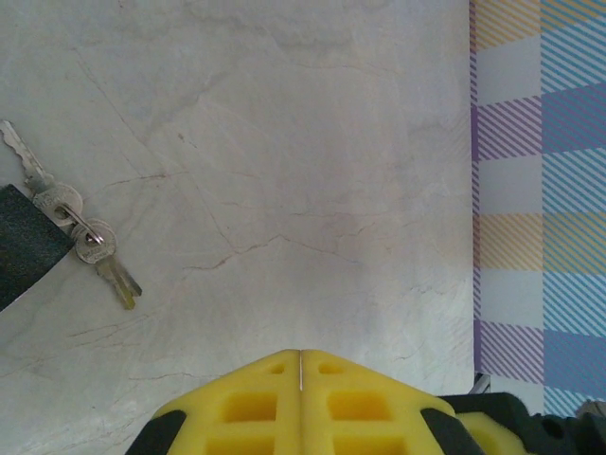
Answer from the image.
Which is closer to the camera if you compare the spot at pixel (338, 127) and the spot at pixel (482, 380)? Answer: spot at pixel (338, 127)
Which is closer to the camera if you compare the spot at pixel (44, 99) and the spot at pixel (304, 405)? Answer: spot at pixel (304, 405)
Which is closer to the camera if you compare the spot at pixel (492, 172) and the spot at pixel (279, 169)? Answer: spot at pixel (279, 169)
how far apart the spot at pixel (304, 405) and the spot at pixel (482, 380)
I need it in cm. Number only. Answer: 64.6
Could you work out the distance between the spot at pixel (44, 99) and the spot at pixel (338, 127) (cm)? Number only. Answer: 18.9
